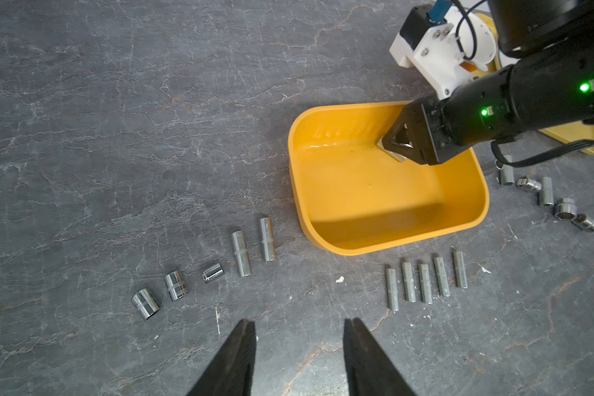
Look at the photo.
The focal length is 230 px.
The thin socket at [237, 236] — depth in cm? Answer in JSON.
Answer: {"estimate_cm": 26.8}
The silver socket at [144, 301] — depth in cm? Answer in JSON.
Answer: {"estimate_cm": 23.1}
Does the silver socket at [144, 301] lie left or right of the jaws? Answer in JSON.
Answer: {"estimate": "left"}
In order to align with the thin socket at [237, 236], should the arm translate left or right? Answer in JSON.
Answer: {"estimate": "left"}
